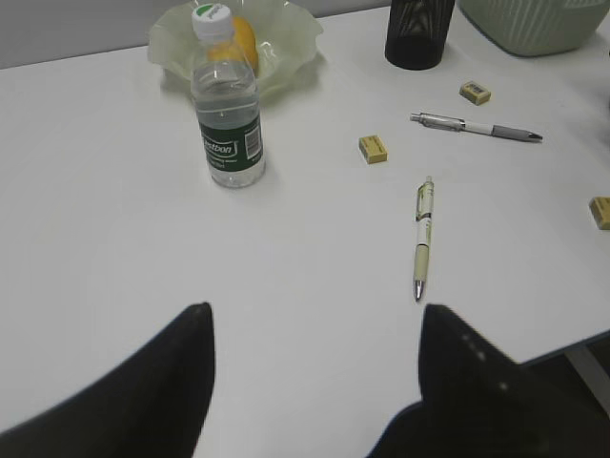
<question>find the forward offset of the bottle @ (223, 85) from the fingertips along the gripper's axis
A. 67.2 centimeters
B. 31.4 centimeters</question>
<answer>B. 31.4 centimeters</answer>
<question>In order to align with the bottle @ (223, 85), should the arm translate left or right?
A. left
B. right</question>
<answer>A. left</answer>
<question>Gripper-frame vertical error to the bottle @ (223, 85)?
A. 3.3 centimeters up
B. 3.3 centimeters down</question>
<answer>A. 3.3 centimeters up</answer>
